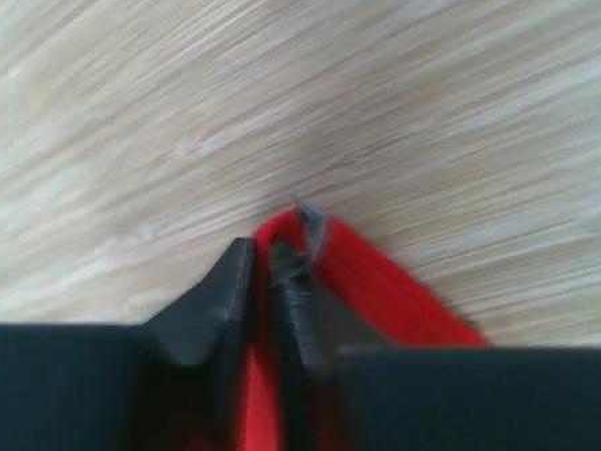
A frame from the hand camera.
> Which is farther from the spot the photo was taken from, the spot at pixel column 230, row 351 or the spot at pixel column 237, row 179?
My answer is the spot at pixel column 237, row 179.
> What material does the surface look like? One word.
Wood
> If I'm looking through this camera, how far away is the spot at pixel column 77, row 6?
The spot at pixel column 77, row 6 sits about 15.9 cm away.
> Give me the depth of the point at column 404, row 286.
Approximately 14.4 cm.
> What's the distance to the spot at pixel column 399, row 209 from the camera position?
Approximately 14.1 cm.
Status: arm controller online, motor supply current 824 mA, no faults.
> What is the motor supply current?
The motor supply current is 824 mA.
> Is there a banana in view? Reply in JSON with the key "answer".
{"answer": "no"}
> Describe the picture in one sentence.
A blurry close-up shows dark gripper fingers at a piece of red fabric on a light wood-grain surface.
